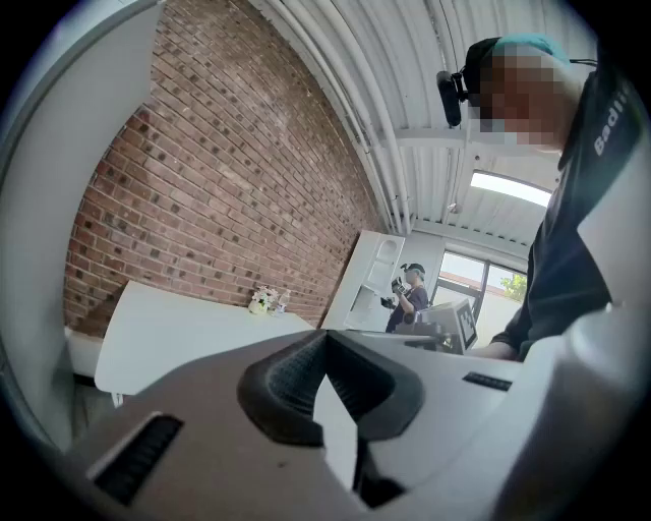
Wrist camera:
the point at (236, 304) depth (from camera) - 92.1 centimetres
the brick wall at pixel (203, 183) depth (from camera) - 60.7 centimetres
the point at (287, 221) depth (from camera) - 110.3 centimetres
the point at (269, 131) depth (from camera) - 77.4 centimetres
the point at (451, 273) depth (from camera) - 278.1 centimetres
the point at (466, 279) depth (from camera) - 259.9 centimetres
